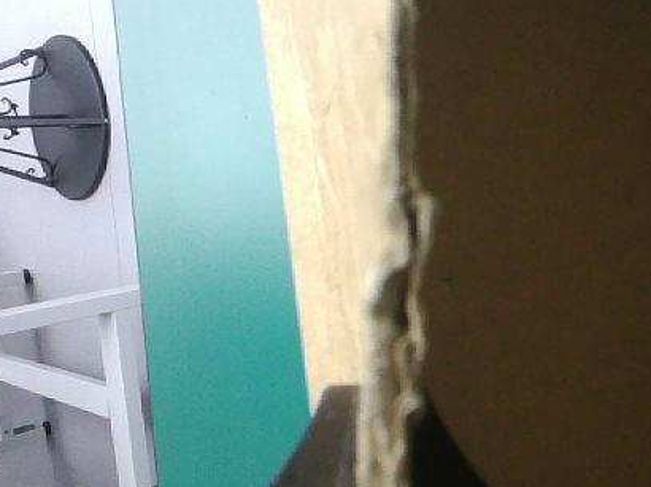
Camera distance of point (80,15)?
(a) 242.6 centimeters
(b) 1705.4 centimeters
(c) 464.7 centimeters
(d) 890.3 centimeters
a
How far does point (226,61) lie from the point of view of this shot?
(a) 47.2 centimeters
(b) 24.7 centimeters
a
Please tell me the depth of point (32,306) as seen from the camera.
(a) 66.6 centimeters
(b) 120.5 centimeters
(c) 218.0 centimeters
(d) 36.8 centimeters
c
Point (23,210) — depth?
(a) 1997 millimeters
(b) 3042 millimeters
b
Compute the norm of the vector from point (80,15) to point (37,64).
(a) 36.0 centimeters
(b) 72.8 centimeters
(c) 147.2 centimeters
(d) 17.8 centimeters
a
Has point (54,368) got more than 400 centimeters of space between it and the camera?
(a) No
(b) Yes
a
